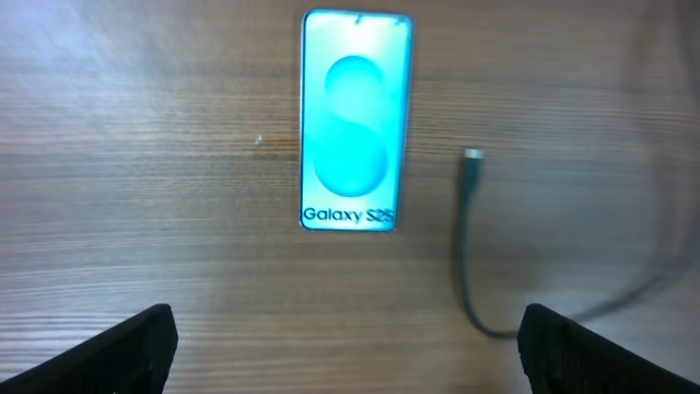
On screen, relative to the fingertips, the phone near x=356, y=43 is higher.
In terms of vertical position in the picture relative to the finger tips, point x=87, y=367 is further down.
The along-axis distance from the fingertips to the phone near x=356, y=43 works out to 178 mm.
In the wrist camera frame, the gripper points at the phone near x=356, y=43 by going up.
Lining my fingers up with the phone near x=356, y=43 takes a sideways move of 4 mm right.
